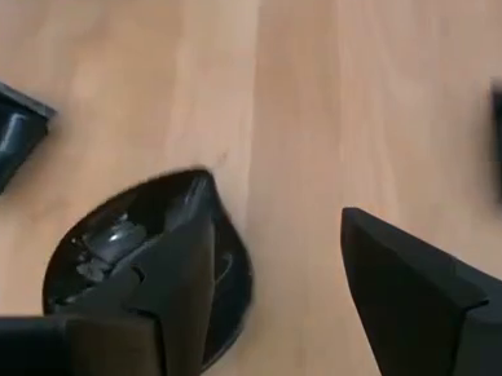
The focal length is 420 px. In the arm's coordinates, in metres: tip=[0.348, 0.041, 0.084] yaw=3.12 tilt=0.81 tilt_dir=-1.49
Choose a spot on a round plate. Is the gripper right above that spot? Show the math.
Round plate: at (109, 252)
Where the gripper would land: (280, 279)
Gap right in the picture ≈ -0.072 m
Gap up in the picture ≈ 0.008 m
Picture right, in the arm's axes = (cos(yaw), sin(yaw)) = (cos(3.12), sin(3.12)) = (-1.000, 0.022)
Picture up, in the arm's axes = (-sin(yaw), cos(yaw)) = (-0.022, -1.000)
Move = gap right × picture right + gap up × picture up = -0.072 × (-1.000, 0.022) + 0.008 × (-0.022, -1.000) = (0.072, -0.010) m
Goal = tip + move = (0.348, 0.041) + (0.072, -0.010) = (0.420, 0.031) m
Distance to move = √(0.072² + (-0.010)²) = 0.073 m
Lined up (within 0.02 m)? 0.073 ≥ 0.02, so no
